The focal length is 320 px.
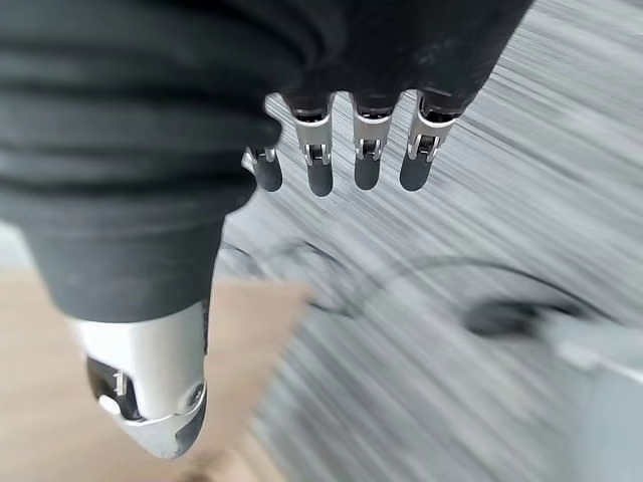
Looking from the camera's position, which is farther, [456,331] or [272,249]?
[272,249]

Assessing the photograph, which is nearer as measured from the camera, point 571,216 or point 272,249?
point 571,216

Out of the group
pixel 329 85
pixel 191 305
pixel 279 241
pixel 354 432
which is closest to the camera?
pixel 329 85

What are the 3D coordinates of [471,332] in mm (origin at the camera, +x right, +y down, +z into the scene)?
(297, 138, 572)

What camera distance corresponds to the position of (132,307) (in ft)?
0.30

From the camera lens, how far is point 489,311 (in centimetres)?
56.3

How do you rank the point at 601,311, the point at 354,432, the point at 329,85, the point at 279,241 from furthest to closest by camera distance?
the point at 279,241 → the point at 354,432 → the point at 601,311 → the point at 329,85

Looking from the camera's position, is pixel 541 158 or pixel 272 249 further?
pixel 272 249

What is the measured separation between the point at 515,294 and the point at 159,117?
25.17 inches

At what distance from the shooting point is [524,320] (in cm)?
53.8

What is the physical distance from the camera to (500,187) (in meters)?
0.58

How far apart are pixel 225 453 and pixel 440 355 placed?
0.50 metres

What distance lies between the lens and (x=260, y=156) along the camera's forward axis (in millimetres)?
169

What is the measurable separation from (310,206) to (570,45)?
565 millimetres

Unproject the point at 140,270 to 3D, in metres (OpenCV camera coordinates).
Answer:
(-0.044, 0.004, 0.084)

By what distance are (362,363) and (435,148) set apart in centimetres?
58.7

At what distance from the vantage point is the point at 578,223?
0.53m

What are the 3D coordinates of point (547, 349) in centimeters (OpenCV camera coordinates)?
(39.1, 15.2, 51.7)

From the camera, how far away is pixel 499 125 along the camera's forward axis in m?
0.60

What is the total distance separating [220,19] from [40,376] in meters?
0.35

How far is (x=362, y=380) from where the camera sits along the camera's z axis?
651 mm

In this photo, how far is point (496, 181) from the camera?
588 mm

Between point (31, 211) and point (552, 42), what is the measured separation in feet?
2.68
